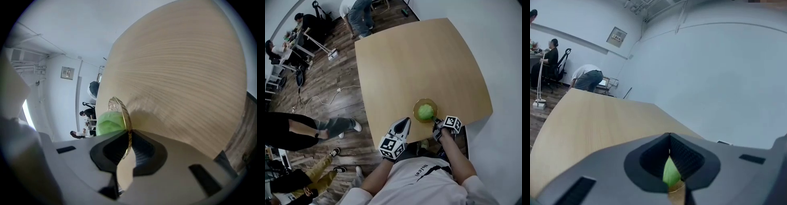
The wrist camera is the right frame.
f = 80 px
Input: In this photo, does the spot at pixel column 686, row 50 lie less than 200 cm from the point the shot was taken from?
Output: Yes.
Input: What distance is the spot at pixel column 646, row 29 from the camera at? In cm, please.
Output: Roughly 210.3 cm.
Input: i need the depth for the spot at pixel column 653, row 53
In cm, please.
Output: Roughly 143.5 cm.
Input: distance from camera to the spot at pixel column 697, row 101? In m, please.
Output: Roughly 0.733 m.
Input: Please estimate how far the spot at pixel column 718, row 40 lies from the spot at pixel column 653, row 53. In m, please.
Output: Roughly 1.204 m.
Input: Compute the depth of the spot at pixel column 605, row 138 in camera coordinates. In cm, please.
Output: Roughly 31.7 cm.
